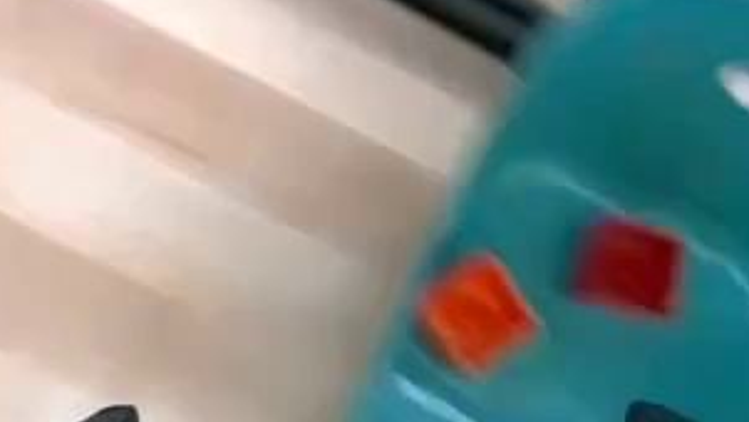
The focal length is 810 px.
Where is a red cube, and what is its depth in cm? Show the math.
Position in the image: (626, 269)
Edge pixels: (573, 256), (683, 276)
Span in the image = √((683 - 573)² + (276 - 256)²) = 112 px
Physical span ≈ 4.0 cm
Depth = focal length · physical span / span in the image = 810 · 4.0 / 112 = 28.9 cm
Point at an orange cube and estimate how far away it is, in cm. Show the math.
Position in the image: (477, 311)
Edge pixels: (429, 347), (516, 286)
Span in the image = √((516 - 429)² + (347 - 286)²) = 106 px
Physical span ≈ 3.9 cm
Depth = focal length · physical span / span in the image = 810 · 3.9 / 106 = 29.8 cm
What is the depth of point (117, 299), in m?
0.296
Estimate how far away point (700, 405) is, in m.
0.318
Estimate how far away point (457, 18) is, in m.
0.310
